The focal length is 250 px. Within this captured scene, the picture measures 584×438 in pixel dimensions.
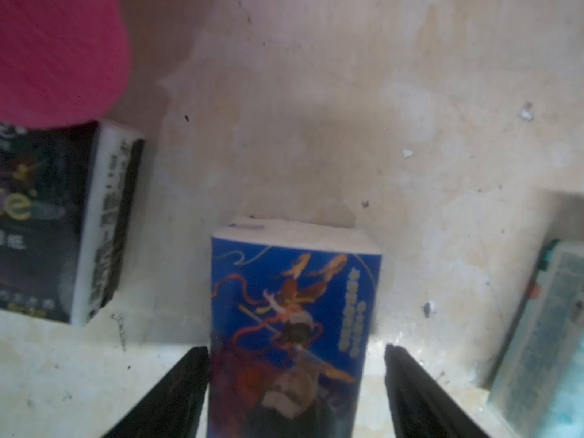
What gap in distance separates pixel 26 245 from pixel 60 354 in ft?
0.201

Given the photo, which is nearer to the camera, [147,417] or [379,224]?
[147,417]

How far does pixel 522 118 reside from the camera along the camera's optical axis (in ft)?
0.289

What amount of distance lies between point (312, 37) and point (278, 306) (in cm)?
8.4

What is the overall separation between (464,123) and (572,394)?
0.306 ft

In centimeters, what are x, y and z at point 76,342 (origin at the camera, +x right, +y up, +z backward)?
(-9.1, -4.9, -10.7)

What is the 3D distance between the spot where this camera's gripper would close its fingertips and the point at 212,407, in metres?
0.034

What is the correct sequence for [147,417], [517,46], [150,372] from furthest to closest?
1. [150,372]
2. [517,46]
3. [147,417]

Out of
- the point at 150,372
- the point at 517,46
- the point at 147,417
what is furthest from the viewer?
the point at 150,372

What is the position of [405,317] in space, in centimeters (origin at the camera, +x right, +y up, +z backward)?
(4.9, -4.0, -10.3)

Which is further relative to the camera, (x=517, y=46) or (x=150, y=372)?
(x=150, y=372)

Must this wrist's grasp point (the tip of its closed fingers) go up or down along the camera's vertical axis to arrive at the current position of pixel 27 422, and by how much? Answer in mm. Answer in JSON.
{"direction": "down", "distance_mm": 36}

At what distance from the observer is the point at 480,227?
9.6 cm

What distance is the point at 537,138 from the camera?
0.089 m

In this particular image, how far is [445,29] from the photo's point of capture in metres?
0.083

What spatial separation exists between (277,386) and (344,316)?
2.9cm

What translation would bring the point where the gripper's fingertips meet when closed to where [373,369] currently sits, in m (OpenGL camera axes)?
(0.033, -0.012, -0.013)

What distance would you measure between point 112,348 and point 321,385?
9.2cm

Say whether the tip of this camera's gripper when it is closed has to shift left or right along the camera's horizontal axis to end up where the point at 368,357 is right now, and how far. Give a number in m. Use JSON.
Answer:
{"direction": "right", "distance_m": 0.030}

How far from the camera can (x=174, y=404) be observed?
0.072 m

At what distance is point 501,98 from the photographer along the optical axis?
87mm

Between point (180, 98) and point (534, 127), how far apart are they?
0.131 m

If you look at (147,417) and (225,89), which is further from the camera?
(225,89)

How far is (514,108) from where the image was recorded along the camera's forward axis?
0.287 ft

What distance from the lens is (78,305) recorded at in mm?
81

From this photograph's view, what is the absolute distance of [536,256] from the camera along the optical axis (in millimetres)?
98

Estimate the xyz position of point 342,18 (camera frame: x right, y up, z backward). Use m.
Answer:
(0.017, 0.065, -0.084)
